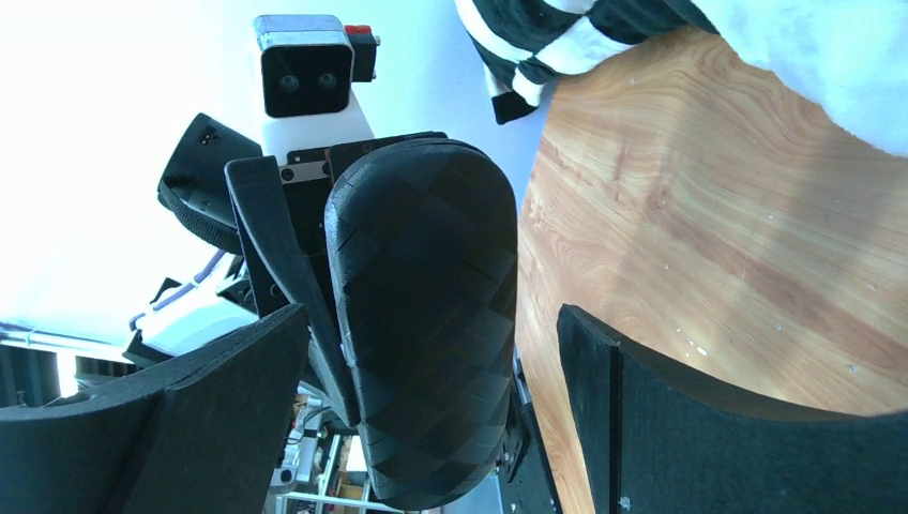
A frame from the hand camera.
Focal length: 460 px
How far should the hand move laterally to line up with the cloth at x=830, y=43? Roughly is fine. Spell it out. right five inches
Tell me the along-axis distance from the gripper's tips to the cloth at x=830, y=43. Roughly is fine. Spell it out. two inches
